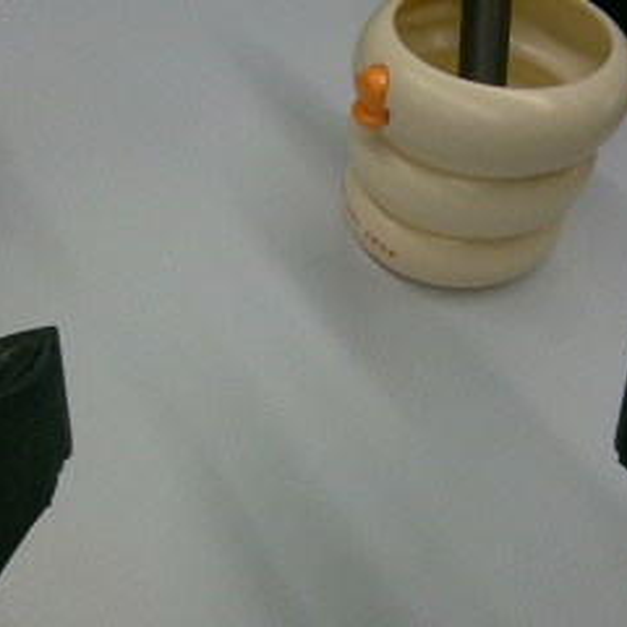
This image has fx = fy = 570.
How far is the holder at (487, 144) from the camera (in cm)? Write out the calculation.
True size: about 8.9 cm
Opposite edges: (353, 131), (598, 150)
Size in pixels = sqrt((598 - 353)^2 + (150 - 131)^2) = 246 px
Depth = focal length * true size / size in pixels = 570 * 8.9 / 246 = 20.6 cm
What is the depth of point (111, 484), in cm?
21.0
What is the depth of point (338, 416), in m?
0.224
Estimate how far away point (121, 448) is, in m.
0.218
